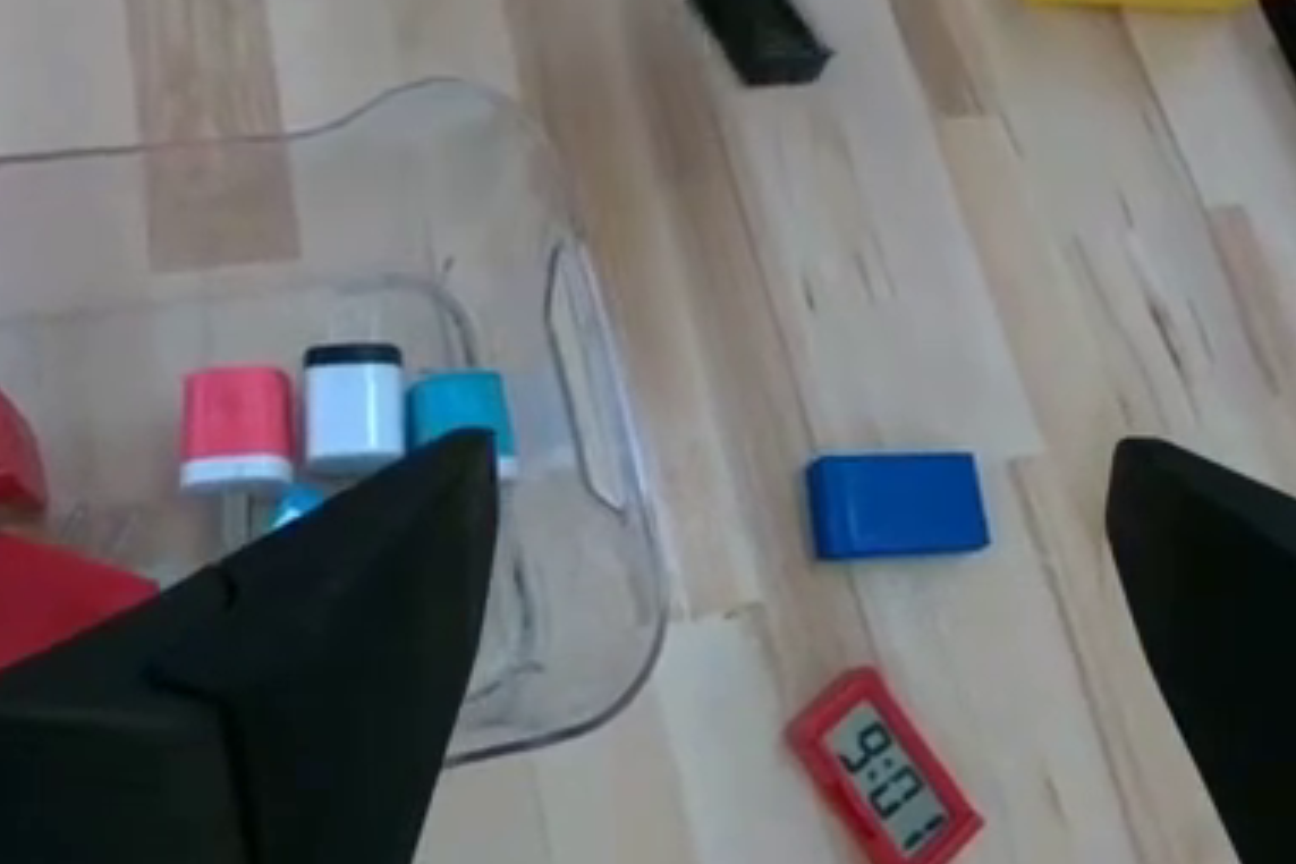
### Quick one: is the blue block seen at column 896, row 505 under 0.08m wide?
yes

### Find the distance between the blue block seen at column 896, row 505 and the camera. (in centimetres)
Measured from the camera, the blue block seen at column 896, row 505 is 38.9cm away.

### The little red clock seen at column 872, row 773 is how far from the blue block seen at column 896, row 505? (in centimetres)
The direct distance between the blue block seen at column 896, row 505 and the little red clock seen at column 872, row 773 works out to 8.9cm.

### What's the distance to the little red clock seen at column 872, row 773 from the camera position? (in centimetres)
The little red clock seen at column 872, row 773 appears at a camera distance of 35.6cm.

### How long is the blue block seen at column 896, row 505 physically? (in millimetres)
Measured end to end, the blue block seen at column 896, row 505 is approximately 65mm.

